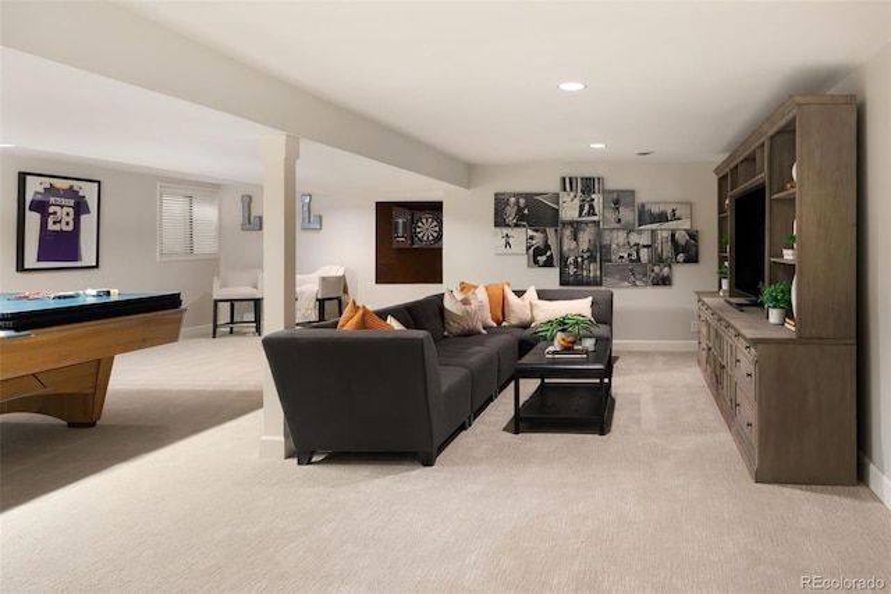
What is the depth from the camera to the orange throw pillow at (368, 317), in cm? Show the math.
Edge pixels: (337, 326), (392, 326)
True size across the view: about 33.2 cm
Size in pixels = 392 - 337 = 55 px
Focal length: about 820 px
Distance from the camera = focal length * true size / size in pixels = 820 * 33.2 / 55 = 495.0 cm
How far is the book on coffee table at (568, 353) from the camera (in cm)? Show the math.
Edge pixels: (544, 351), (587, 353)
True size across the view: about 31.2 cm
Size in pixels = sqrt((587 - 544)^2 + (353 - 351)^2) = 43 px
Distance from the camera = focal length * true size / size in pixels = 820 * 31.2 / 43 = 595.0 cm
